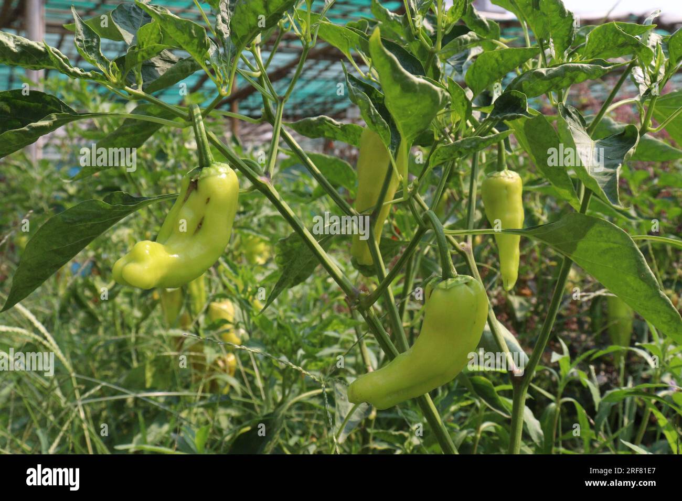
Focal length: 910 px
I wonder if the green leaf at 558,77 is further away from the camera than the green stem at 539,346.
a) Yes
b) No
b) No
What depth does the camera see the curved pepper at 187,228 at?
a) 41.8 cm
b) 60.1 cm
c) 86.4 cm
b) 60.1 cm
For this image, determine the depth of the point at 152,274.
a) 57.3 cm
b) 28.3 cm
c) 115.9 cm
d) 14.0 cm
a) 57.3 cm
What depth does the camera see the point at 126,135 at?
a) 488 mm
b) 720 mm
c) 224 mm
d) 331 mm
b) 720 mm
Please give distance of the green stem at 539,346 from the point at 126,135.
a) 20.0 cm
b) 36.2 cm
b) 36.2 cm
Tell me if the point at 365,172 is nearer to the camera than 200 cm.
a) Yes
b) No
a) Yes
